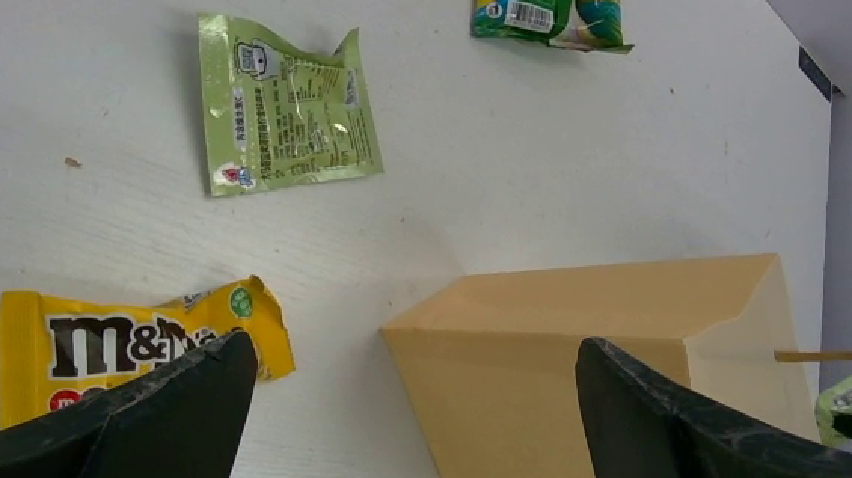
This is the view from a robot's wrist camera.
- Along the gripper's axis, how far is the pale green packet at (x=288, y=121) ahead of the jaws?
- about 0.194 m
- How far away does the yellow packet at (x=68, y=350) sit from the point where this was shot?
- about 0.242 m
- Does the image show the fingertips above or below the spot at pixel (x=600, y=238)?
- below
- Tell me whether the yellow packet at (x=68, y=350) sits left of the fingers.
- yes
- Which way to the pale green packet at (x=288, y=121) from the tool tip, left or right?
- left
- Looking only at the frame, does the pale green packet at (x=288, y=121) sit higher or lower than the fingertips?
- higher
